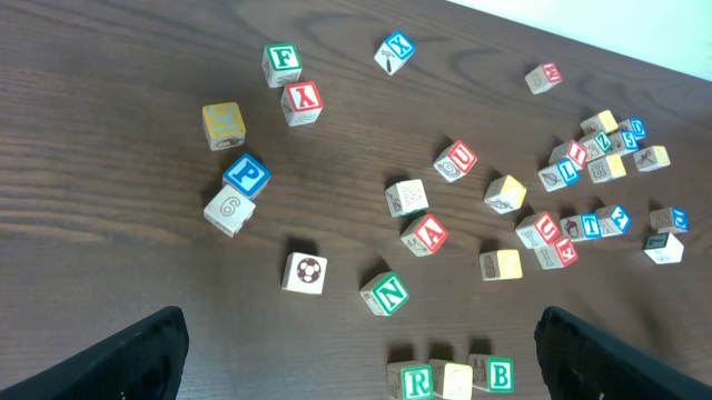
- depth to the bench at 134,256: 28.9 cm
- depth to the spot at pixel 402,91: 43.2 cm
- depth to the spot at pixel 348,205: 36.8 cm
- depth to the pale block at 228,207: 29.5 cm
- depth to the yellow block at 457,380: 32.9 cm
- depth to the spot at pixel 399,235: 38.0 cm
